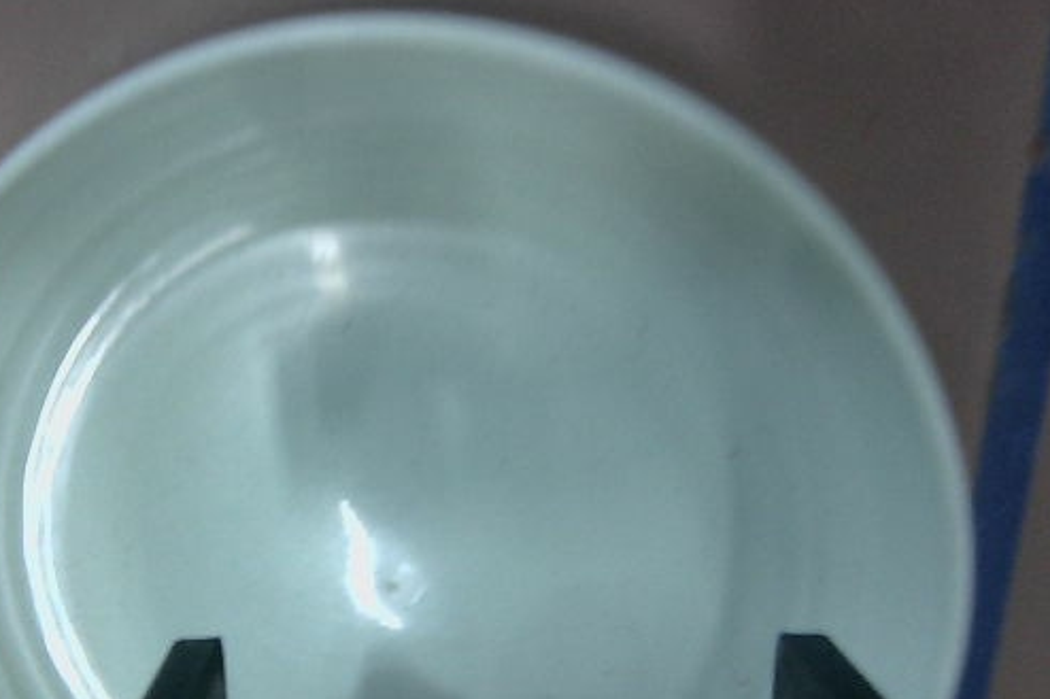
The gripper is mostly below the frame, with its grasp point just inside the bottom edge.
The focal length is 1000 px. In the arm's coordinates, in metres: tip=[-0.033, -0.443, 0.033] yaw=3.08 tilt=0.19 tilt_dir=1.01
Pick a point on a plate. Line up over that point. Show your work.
Plate: pixel (407, 355)
Where the gripper would land: (506, 566)
Error right in the picture ~ -0.019 m
Error up in the picture ~ 0.042 m
Picture right, in the arm's axes = (cos(yaw), sin(yaw)) = (cos(3.08), sin(3.08)) = (-0.998, 0.062)
Picture up, in the arm's axes = (-sin(yaw), cos(yaw)) = (-0.062, -0.998)
Move = error right * picture right + error up * picture up = -0.019 * (-0.998, 0.062) + 0.042 * (-0.062, -0.998) = (0.016, -0.043) m
Goal = tip + move = (-0.033, -0.443) + (0.016, -0.043) = (-0.017, -0.486) m
Distance to move = sqrt(0.016**2 + (-0.043)**2) = 0.046 m
Lined up before moving (within 0.02 m)? 0.046 >= 0.02, so no
